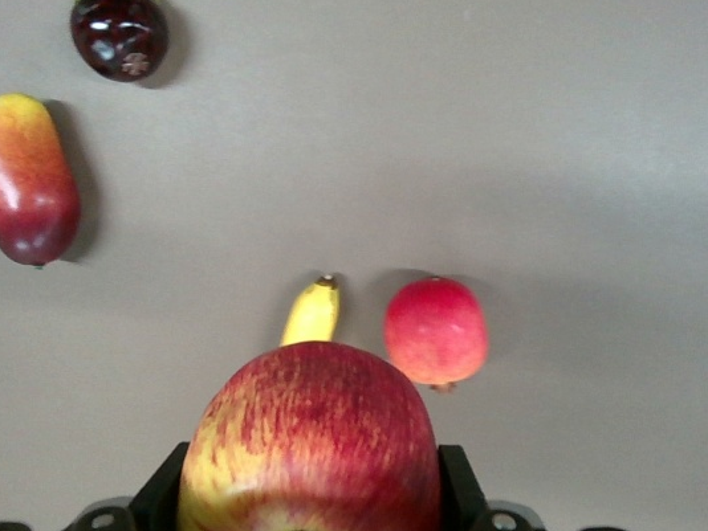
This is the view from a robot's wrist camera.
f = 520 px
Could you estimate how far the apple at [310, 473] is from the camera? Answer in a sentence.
It's about 11.1 cm away.
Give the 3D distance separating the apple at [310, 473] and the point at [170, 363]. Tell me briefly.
36.0 cm or so.
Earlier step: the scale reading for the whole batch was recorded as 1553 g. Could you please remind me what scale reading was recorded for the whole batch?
1553 g
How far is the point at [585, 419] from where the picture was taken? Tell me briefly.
About 43.0 cm.
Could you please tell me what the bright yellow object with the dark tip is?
It is a banana, partly hidden from view.
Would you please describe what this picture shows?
A large red and yellow apple is at the black gripper in the foreground, with several other fruits spread out on a plain grey surface.
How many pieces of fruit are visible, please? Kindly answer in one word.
Five
